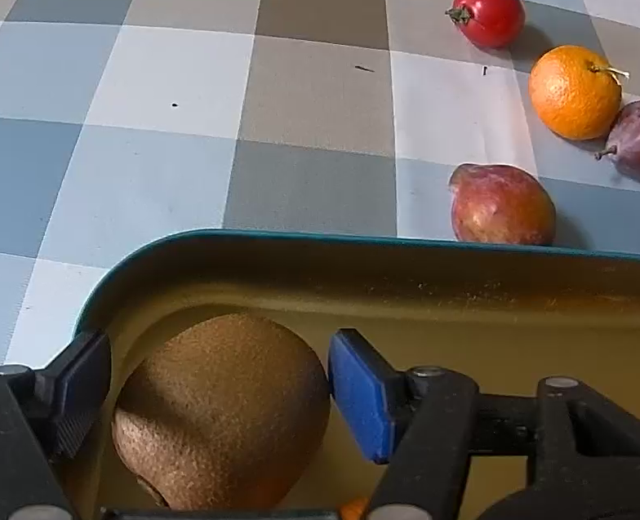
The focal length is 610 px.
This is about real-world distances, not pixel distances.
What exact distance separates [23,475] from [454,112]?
231 millimetres

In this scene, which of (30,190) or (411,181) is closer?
(30,190)

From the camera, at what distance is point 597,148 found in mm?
259

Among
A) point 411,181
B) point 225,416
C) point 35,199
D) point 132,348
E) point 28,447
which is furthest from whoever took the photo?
point 411,181

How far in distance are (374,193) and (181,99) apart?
3.49 inches

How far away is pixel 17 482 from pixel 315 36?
247 millimetres

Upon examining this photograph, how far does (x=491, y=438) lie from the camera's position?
0.10 metres

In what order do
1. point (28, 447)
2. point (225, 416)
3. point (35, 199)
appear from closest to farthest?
point (28, 447) < point (225, 416) < point (35, 199)

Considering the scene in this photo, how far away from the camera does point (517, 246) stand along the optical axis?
0.606 feet

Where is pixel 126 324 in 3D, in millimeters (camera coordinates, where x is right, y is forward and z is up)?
(-60, 182, -21)

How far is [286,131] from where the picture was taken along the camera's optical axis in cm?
23.9

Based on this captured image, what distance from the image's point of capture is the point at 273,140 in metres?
0.24

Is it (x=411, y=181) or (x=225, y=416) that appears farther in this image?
(x=411, y=181)

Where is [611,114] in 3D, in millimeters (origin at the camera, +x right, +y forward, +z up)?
(129, 239, 59)

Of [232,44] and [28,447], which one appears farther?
[232,44]

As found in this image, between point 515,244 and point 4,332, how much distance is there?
0.569 ft

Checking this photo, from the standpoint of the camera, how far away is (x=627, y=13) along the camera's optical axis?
1.055 ft

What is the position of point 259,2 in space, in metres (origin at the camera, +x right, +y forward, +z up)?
(-0.027, 0.277, 0.125)

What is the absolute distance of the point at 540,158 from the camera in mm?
250

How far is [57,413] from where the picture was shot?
0.325 ft

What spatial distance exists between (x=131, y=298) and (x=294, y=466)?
7.7cm

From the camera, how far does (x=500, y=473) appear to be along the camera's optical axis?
17.8 centimetres

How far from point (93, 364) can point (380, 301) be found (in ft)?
0.34
